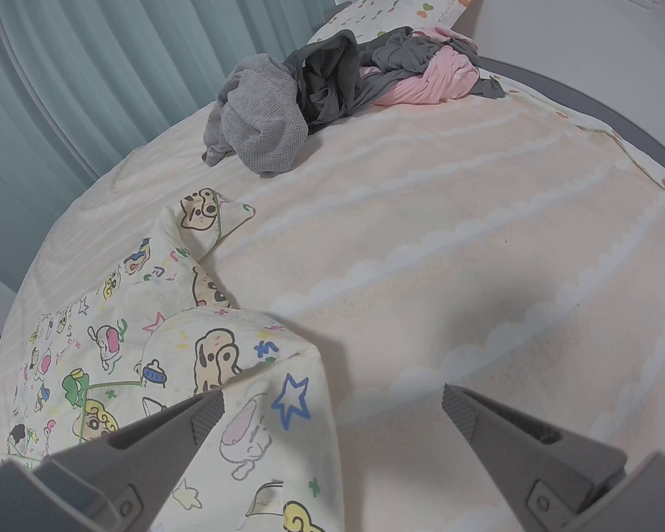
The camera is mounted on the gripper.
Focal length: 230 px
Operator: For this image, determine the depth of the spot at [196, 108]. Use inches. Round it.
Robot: 41 inches
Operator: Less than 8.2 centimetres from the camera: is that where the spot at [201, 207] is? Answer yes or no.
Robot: no
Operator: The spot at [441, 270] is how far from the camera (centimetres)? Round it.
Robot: 14 centimetres
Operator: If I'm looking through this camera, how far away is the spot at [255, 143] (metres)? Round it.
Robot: 0.23 metres
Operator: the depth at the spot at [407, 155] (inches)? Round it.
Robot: 9 inches
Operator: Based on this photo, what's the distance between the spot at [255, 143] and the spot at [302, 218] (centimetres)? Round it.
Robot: 11 centimetres
